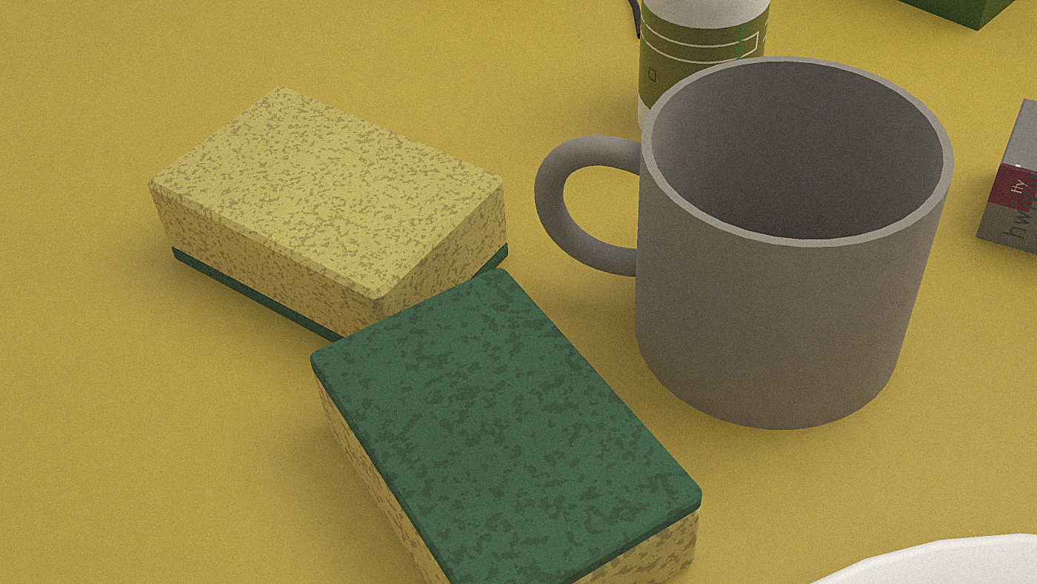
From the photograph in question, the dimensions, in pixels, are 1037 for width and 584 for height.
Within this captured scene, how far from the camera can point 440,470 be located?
0.307 metres

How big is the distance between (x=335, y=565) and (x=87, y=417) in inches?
4.27

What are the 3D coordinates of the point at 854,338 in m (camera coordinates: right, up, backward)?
(0.099, -0.014, -0.327)

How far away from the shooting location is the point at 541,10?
1.760 feet

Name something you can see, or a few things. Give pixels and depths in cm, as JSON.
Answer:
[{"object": "sponge", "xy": [329, 214], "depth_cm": 38.0}]

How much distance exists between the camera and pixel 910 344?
377 mm

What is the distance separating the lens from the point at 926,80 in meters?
0.481

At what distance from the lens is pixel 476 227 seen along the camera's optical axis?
38.7cm

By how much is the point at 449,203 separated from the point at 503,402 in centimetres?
8.8

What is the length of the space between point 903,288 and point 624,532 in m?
0.111

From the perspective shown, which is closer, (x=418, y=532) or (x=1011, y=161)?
(x=418, y=532)

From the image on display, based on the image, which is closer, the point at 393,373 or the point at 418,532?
the point at 418,532

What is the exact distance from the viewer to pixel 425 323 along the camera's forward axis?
34.6 centimetres

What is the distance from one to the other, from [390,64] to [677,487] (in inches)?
11.11

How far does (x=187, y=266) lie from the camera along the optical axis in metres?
0.422

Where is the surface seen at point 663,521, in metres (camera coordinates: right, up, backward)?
(0.038, -0.061, -0.293)

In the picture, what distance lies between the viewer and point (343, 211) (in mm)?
380

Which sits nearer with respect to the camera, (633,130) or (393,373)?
(393,373)
